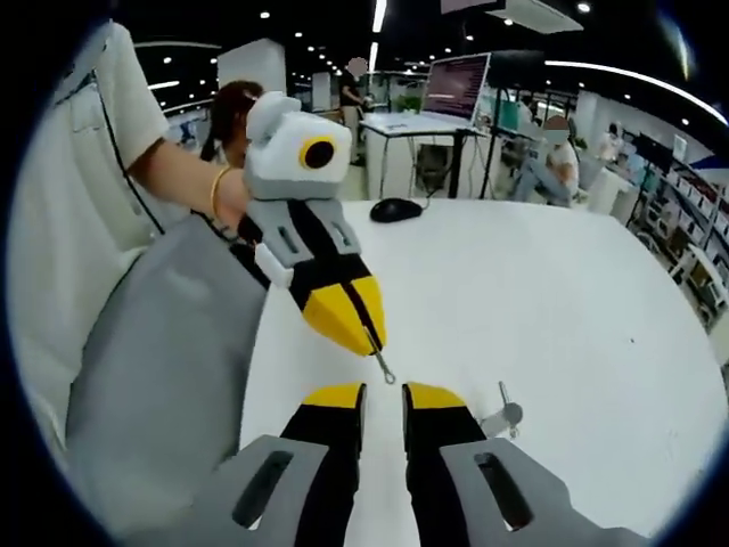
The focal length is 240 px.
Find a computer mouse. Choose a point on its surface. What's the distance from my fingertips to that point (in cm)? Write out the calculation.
Where the fingertips would meet: pixel (384, 387), depth ≈ 12.5 cm
Computer mouse: pixel (395, 207), depth ≈ 47.0 cm
Forward = object depth - fingertip depth = 47.0 - 12.5 = 34.5 cm
Right of the fingertips ≈ 3.4 cm
Down from the fingertips ≈ -20.1 cm
Distance = √(forward² + right² + down²) = √(34.5² + 3.4² + (-20.1)²) = 40.1 cm
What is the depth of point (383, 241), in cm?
42.7
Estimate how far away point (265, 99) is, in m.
0.124
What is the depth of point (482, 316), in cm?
29.8
